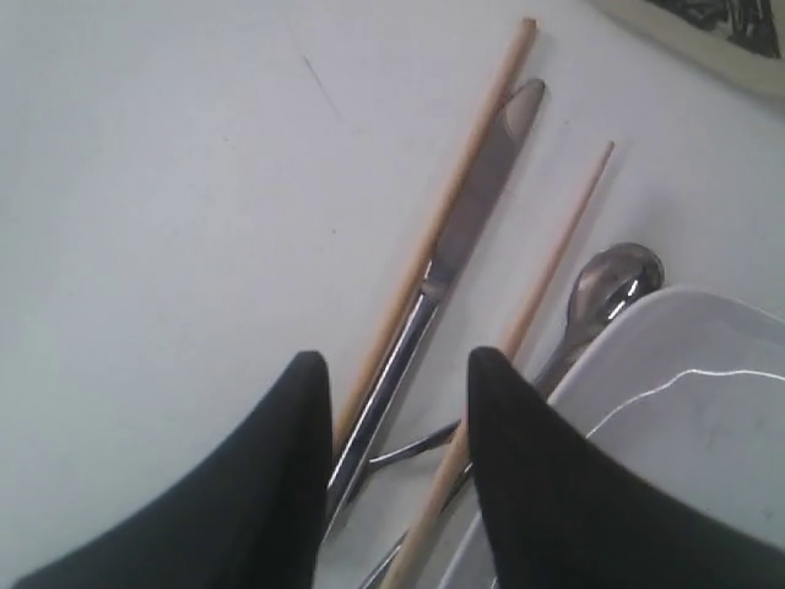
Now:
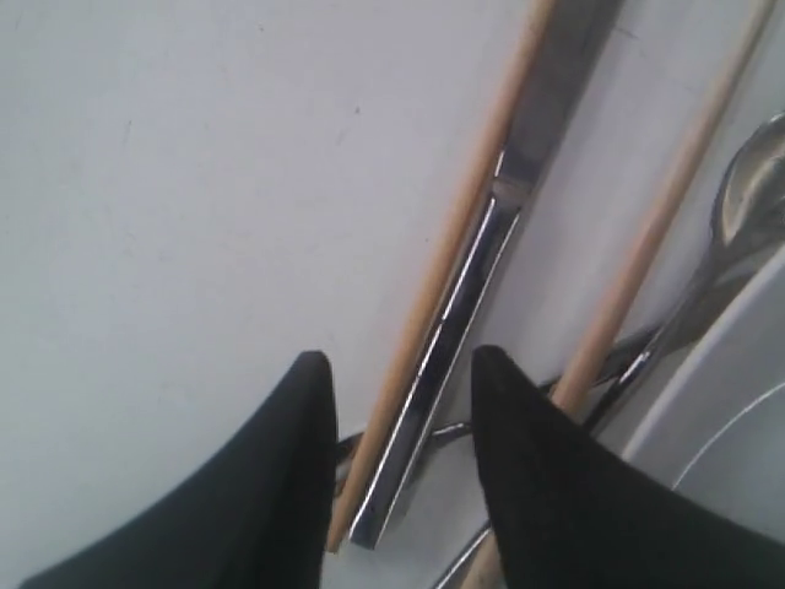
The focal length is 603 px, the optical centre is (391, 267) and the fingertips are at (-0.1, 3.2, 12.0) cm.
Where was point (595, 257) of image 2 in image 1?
[489, 337]
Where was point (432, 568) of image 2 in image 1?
[362, 571]
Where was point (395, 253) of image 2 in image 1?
[351, 329]
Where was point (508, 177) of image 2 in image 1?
[433, 279]
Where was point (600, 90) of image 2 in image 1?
[495, 227]
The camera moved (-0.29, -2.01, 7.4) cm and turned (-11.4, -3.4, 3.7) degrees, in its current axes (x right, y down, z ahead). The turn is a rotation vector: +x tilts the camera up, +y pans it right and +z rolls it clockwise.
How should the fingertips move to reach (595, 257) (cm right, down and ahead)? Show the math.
Match in image 1: (489, 337)
Lens distortion: small
With the camera's turn undone = (489, 337) rotated by (11.4, 3.4, -3.7) degrees = (526, 209)
Disparity in x = 526 - 595 = -69 px
Pixels from centre = 526 - 391 = 135 px
Depth = (focal length · move right - pixels from centre · move ahead) / disparity = (603 · (-0.29) - 135 · 7.4) / (-69) = (-174.87 - 999) / (-69) = -1173.87 / (-69) = 17.0 cm
Right of the camera = (x - centre x) · depth / focal length = (595 - 391) · 17.0 / 603 = 5.8 cm
Down from the camera = (y - centre y) · depth / focal length = (257 - 267) · 17.0 / 603 = -0.3 cm
From the fingertips = (right, down, depth) - fingertips = (5.8, -0.3, 17.0) - (-0.1, 3.2, 12.0) = (5.9, -3.5, 5.0) cm
Is that point where the fingertips would close? no
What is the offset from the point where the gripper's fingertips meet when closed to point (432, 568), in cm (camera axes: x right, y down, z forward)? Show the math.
Match in image 1: (362, 571)
Lens distortion: small
With the camera's turn undone = (362, 571) rotated by (11.4, 3.4, -3.7) degrees = (413, 433)
Disparity in y = 433 - 568 = -135 px
Pixels from centre = 433 - 267 = 166 px
Depth = (focal length · move down - pixels from centre · move ahead) / disparity = (603 · (-2.01) - 166 · 7.4) / (-135) = (-1212.03 - 1228.4) / (-135) = -2440.43 / (-135) = 18.1 cm
Right of the camera = (x - centre x) · depth / focal length = (432 - 391) · 18.1 / 603 = 1.2 cm
Down from the camera = (y - centre y) · depth / focal length = (568 - 267) · 18.1 / 603 = 9.0 cm
From the fingertips = (right, down, depth) - fingertips = (1.2, 9.0, 18.1) - (-0.1, 3.2, 12.0) = (1.3, 5.8, 6.1) cm
Is that point where the fingertips would close? no
